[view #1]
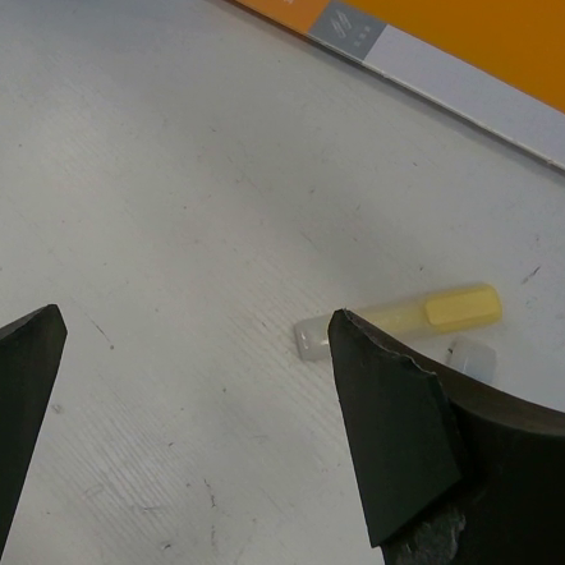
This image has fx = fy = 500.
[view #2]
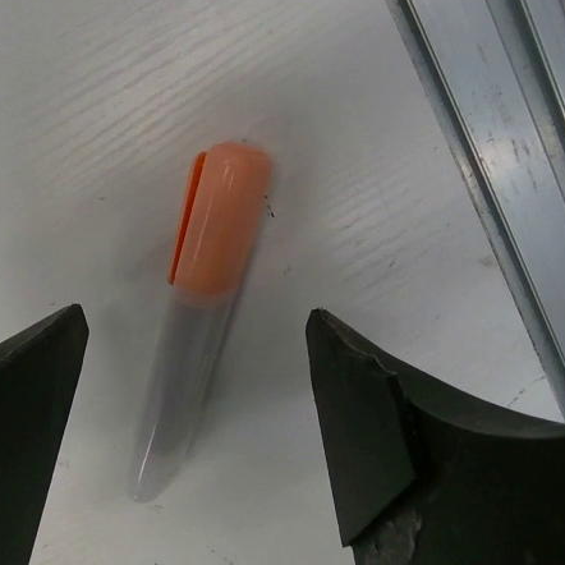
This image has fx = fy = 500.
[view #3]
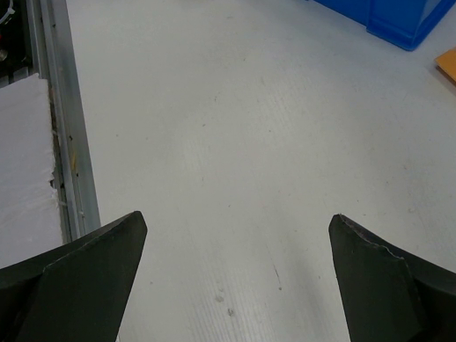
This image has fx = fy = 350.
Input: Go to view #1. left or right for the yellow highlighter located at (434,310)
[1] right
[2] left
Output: 1
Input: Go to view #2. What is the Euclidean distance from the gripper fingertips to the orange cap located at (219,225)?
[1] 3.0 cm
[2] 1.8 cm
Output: 1
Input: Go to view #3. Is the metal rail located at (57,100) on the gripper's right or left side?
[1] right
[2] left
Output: 2
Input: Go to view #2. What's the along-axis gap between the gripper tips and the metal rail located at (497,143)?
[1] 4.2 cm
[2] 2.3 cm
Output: 1
